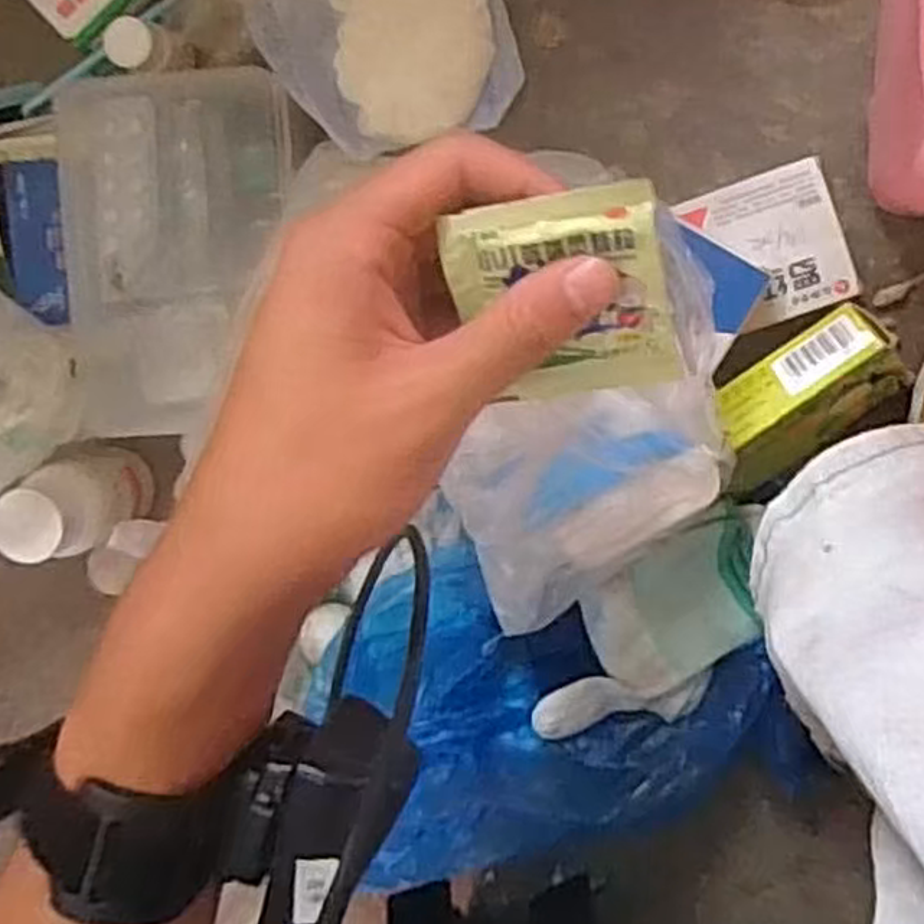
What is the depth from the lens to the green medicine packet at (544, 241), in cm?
27.7
